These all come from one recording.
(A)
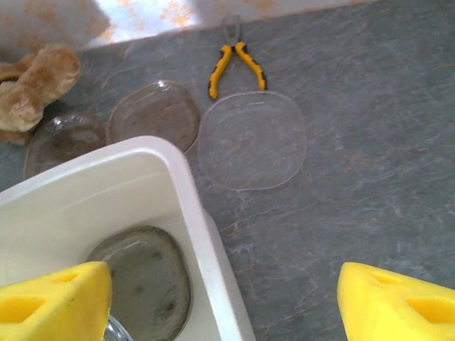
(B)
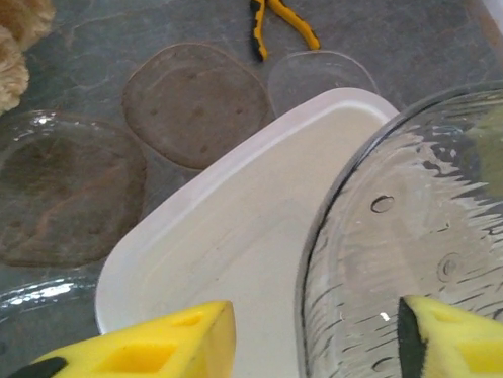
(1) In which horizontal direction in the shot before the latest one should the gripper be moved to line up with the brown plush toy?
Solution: Left.
